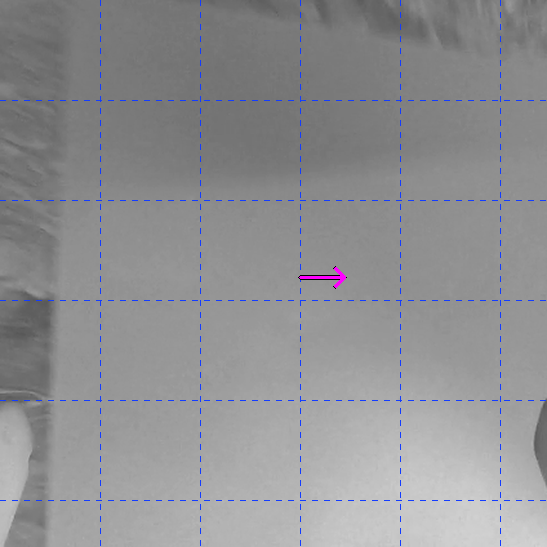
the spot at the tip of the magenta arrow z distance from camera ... 155 millimeters.
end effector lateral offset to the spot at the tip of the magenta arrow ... Right by 20 millimeters.
